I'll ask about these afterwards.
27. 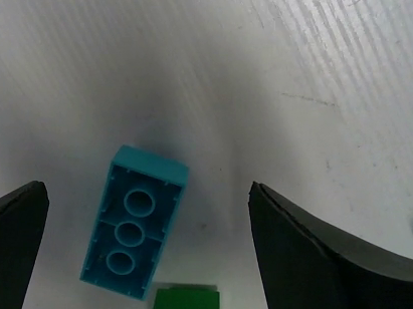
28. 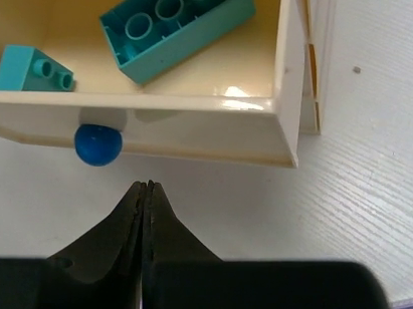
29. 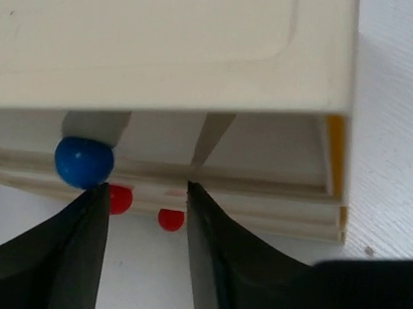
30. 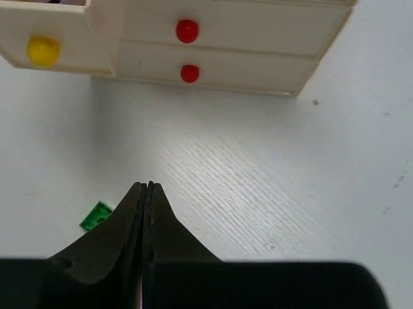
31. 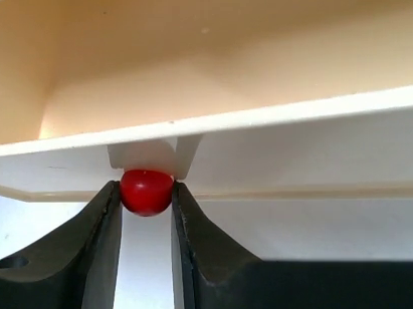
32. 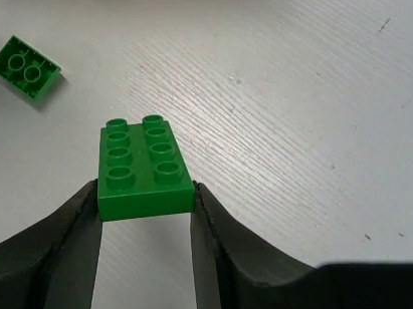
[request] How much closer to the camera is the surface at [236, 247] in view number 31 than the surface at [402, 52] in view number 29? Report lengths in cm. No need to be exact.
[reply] 22 centimeters
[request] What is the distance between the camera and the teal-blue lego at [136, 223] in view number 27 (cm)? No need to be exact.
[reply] 16 centimeters
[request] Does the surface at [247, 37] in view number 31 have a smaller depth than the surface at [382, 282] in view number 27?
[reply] No
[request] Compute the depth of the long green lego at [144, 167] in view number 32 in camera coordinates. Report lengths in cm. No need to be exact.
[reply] 14 centimeters
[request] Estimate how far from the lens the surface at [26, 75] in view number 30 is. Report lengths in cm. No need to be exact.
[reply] 43 centimeters
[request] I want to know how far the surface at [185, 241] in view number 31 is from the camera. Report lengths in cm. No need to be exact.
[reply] 9 centimeters
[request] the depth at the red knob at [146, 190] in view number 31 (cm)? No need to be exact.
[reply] 13 centimeters
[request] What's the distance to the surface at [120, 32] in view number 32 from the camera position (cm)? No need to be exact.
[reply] 30 centimeters
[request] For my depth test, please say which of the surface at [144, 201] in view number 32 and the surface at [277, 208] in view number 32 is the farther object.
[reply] The surface at [277, 208] in view number 32
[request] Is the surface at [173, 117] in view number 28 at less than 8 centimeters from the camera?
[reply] No
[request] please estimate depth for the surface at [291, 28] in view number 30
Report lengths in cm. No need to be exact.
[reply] 31 centimeters
